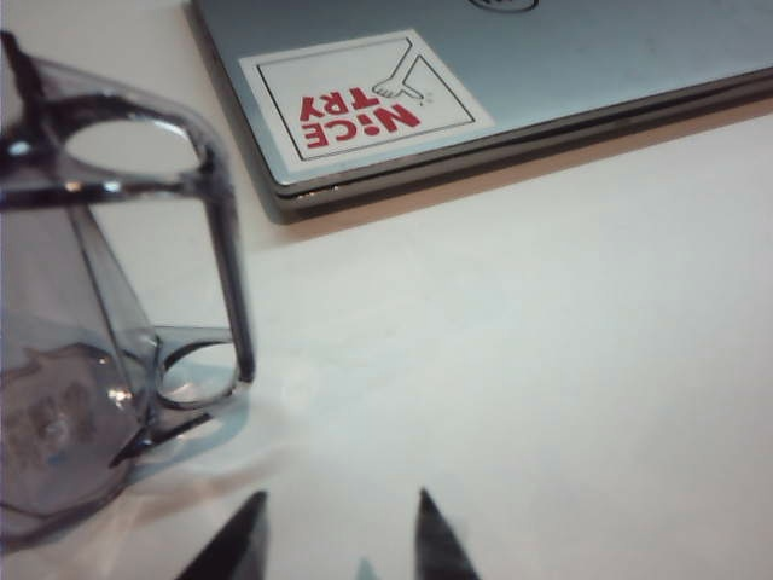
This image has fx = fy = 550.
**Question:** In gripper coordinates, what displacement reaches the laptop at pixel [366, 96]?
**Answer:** The hand-frame displacement from the fingertips to the laptop at pixel [366, 96] is 0.006 meters left, 0.037 meters up and 0.189 meters forward.

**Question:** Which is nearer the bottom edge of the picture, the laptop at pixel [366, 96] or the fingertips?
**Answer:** The fingertips are closer to the bottom edge than the laptop at pixel [366, 96].

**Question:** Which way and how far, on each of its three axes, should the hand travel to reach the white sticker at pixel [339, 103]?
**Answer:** Move the gripper 0.017 meters left, 0.035 meters up and 0.183 meters forward.

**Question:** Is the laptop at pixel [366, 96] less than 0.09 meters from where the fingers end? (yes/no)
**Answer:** No.

